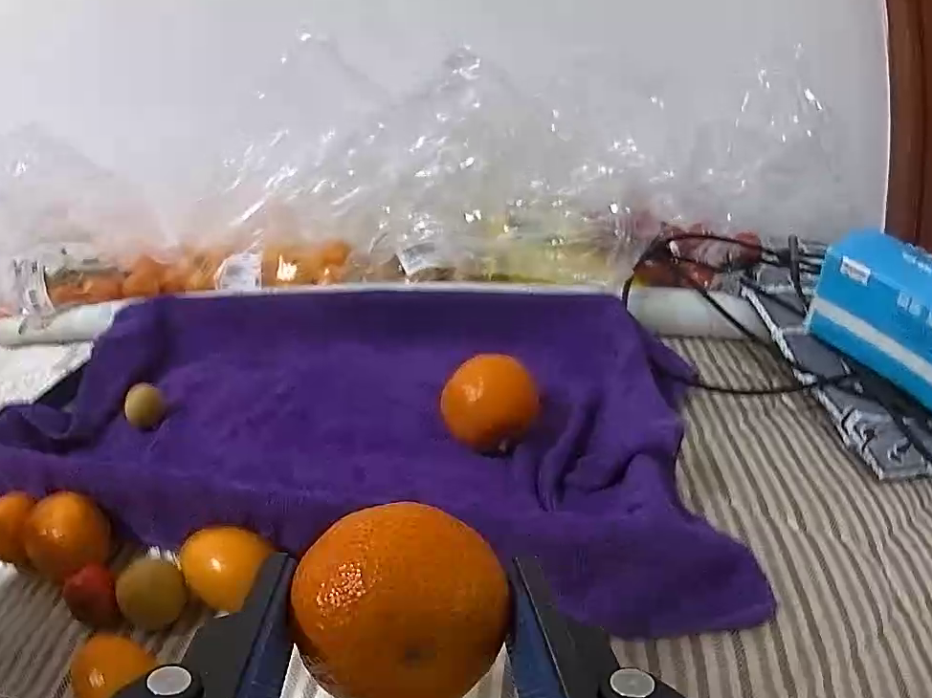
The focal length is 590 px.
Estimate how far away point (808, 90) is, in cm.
38.2
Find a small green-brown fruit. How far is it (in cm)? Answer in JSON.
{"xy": [144, 403], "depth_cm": 31.5}
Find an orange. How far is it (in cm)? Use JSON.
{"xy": [488, 402], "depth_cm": 24.9}
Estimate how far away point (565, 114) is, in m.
0.441
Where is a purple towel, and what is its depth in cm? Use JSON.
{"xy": [333, 430], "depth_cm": 30.1}
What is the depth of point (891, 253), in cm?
24.1
